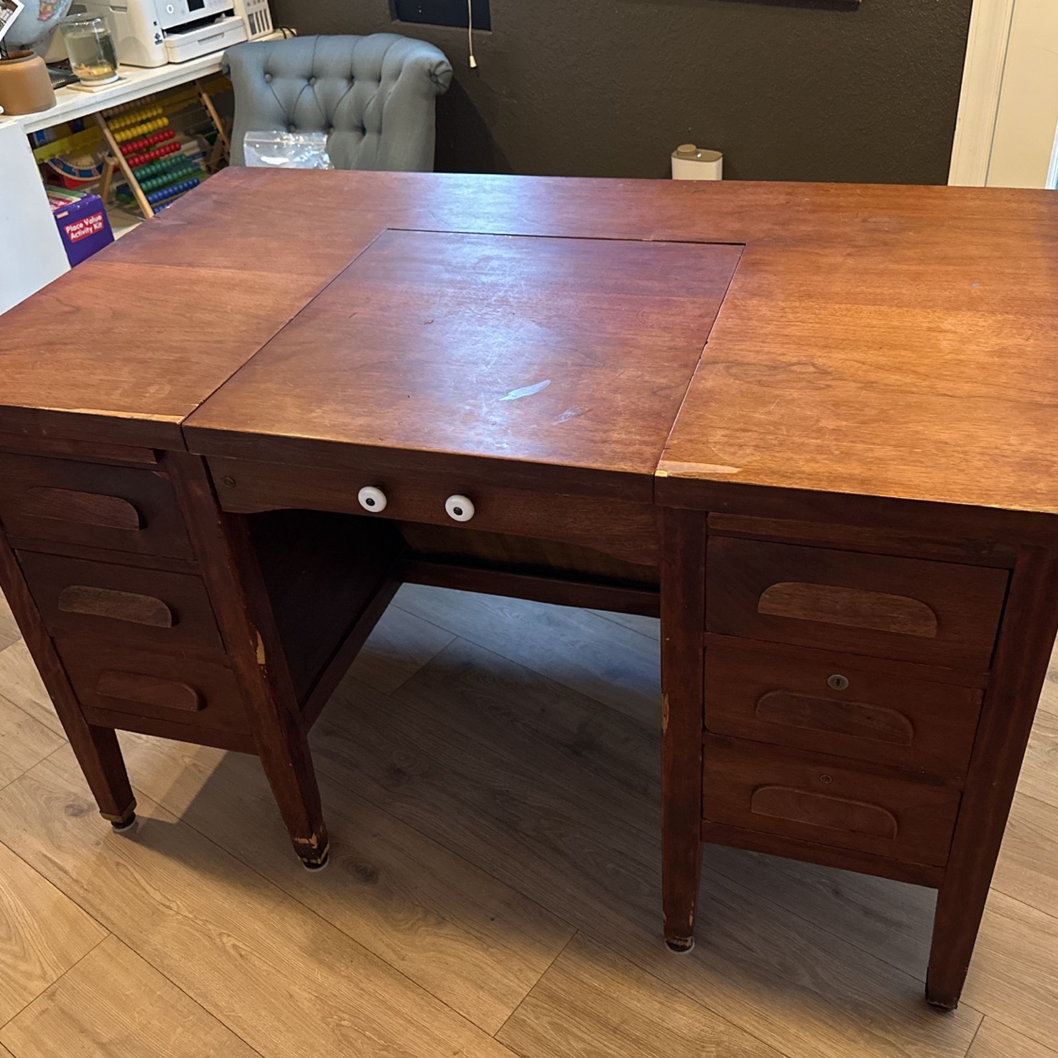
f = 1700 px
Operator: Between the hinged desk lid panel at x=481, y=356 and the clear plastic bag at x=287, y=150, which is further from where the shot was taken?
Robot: The clear plastic bag
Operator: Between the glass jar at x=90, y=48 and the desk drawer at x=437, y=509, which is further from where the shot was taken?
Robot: The glass jar
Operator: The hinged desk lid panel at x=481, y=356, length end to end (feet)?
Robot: 2.3 feet
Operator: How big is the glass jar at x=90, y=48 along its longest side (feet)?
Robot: 0.5 feet
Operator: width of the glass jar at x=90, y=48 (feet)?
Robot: 0.3 feet
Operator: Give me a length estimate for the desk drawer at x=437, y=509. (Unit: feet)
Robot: 1.8 feet
